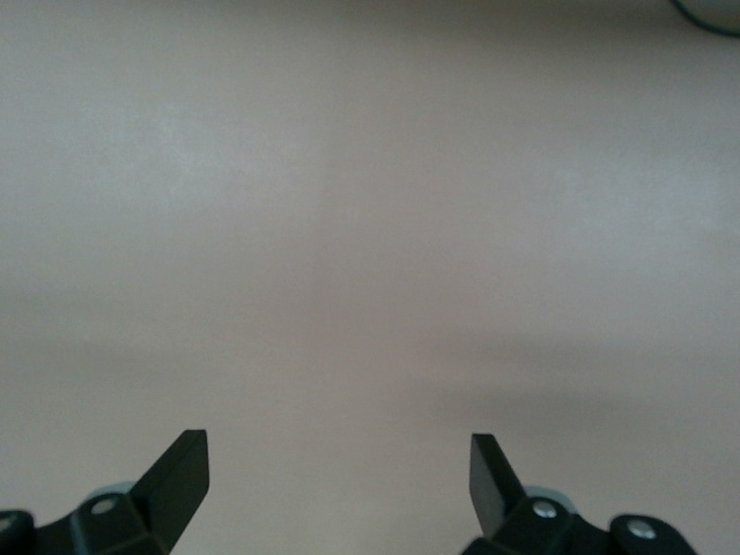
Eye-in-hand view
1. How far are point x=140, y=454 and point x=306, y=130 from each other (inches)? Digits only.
18.2
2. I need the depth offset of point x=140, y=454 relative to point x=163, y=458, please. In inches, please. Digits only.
17.5
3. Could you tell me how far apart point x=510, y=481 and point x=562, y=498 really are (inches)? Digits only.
22.3
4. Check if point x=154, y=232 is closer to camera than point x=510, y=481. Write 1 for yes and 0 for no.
0
